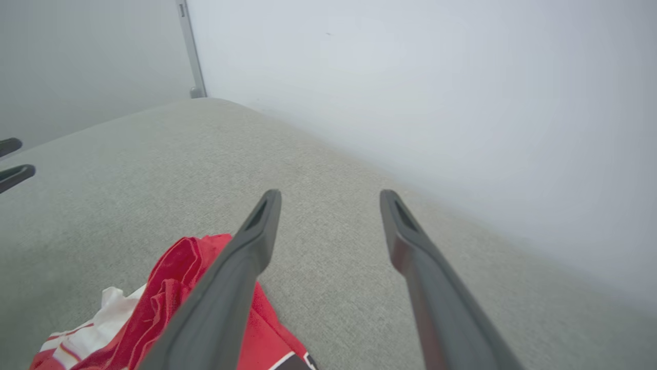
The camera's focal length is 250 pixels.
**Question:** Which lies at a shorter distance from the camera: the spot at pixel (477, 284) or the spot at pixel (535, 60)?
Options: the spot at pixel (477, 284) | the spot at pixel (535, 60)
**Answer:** the spot at pixel (477, 284)

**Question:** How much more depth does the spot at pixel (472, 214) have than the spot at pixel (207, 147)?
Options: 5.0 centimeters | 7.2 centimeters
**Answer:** 7.2 centimeters

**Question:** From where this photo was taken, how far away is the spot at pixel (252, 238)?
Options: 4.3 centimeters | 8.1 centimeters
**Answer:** 8.1 centimeters

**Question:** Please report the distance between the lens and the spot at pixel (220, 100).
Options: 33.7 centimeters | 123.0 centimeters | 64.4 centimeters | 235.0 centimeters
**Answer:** 64.4 centimeters

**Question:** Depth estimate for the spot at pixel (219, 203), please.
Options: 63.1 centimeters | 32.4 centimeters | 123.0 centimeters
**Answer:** 32.4 centimeters

